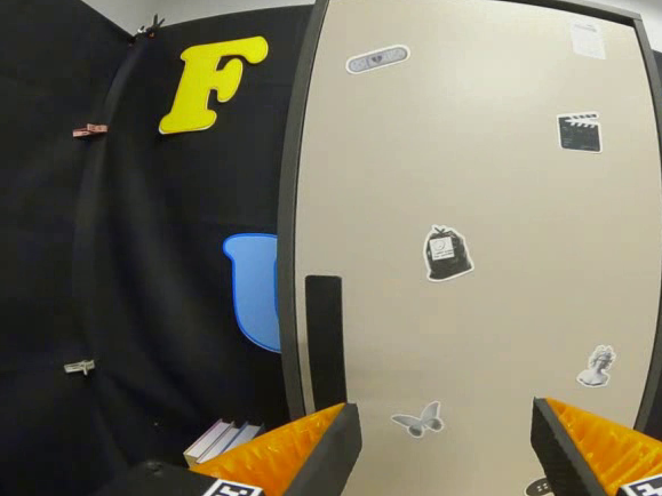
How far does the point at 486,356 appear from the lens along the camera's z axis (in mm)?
299

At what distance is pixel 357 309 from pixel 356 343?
36mm

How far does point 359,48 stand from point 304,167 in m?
0.141

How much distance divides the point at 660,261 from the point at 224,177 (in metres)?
0.846

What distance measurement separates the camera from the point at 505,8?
0.877 feet

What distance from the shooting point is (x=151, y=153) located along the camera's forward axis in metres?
0.877

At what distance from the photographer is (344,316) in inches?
12.91

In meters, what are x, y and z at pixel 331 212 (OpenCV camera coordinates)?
(-0.001, -0.036, 0.329)

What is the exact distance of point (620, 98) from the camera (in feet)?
0.826

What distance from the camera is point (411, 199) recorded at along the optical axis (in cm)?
31.1

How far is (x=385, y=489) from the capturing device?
327 millimetres

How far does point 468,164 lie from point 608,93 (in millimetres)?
170

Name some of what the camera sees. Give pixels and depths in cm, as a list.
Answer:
- closed shoe cabinet door [484, 268]: 29.8 cm

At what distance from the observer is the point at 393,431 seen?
0.320 metres

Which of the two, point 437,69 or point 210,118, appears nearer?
point 437,69

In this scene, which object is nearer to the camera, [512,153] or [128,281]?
[512,153]

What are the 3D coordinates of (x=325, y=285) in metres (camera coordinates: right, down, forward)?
(-0.006, 0.037, 0.332)
